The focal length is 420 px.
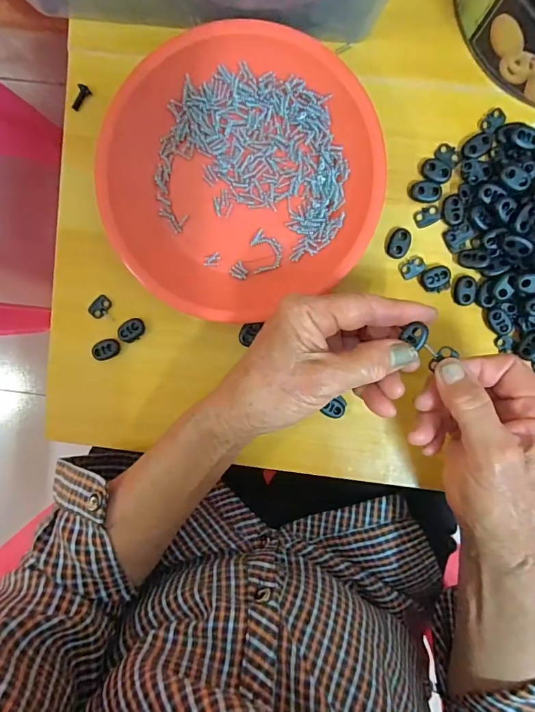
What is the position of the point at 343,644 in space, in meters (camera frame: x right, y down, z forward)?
(0.052, 0.196, 0.288)

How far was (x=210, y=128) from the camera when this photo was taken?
30.6 cm

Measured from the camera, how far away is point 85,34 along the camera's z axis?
1.024ft

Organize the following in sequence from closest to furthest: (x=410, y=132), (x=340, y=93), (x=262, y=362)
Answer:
(x=262, y=362) → (x=340, y=93) → (x=410, y=132)

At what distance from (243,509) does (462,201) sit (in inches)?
12.13

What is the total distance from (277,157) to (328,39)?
84mm

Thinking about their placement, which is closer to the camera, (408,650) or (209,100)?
(209,100)

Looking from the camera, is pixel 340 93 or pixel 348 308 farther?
pixel 340 93

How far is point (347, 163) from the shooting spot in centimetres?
29.9

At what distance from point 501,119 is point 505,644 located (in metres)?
0.354

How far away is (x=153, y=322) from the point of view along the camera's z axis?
1.080 ft

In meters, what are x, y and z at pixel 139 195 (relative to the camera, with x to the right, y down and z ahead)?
(-0.093, -0.117, 0.310)

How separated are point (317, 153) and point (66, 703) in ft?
1.255

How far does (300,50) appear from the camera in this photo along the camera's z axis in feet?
0.933

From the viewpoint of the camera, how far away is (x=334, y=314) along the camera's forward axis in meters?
0.250

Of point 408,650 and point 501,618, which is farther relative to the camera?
point 408,650

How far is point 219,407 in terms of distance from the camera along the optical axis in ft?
0.842

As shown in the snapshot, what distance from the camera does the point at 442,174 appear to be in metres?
0.304

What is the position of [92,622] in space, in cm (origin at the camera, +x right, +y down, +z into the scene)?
(-11.5, 17.6, 27.9)

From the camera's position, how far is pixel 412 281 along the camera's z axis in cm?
31.7

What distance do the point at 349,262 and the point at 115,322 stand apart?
0.602 feet

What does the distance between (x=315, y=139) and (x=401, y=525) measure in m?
0.324

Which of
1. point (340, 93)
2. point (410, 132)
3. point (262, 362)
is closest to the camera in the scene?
point (262, 362)
